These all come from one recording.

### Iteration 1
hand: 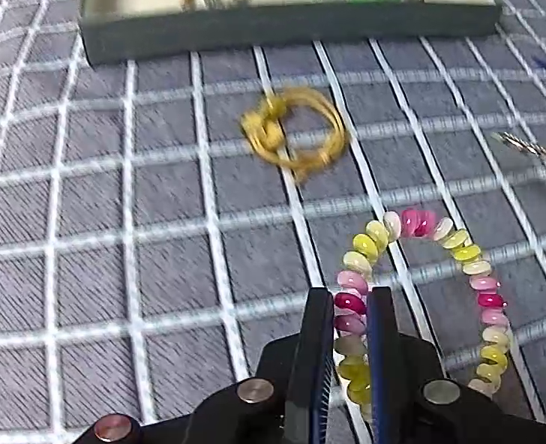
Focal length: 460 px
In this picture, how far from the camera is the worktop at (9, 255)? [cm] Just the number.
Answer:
19.5
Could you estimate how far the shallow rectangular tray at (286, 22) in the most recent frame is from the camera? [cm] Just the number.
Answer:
26.4
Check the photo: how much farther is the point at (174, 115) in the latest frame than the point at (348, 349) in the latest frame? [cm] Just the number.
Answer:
11.8

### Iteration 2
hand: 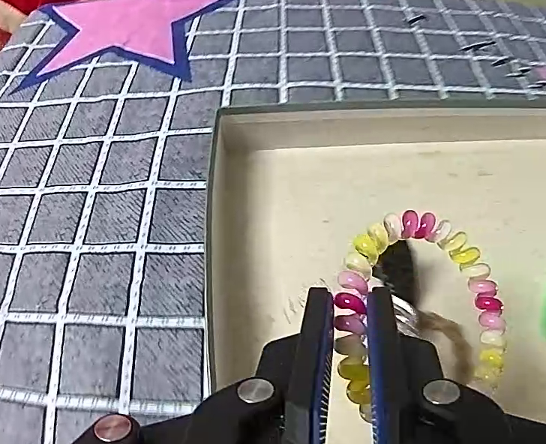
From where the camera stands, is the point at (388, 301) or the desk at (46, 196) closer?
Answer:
point at (388, 301)
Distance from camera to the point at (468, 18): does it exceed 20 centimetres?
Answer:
yes
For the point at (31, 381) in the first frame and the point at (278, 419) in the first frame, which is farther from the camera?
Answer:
point at (31, 381) in the first frame
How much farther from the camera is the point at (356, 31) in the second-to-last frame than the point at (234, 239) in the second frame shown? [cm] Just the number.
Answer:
4.1
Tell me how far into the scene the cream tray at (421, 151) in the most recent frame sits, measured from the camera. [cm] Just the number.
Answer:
27.8
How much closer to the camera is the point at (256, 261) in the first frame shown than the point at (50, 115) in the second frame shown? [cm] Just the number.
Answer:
11.0
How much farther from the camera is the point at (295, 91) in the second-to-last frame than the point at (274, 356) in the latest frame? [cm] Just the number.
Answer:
16.1
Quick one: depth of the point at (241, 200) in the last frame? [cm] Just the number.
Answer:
25.8
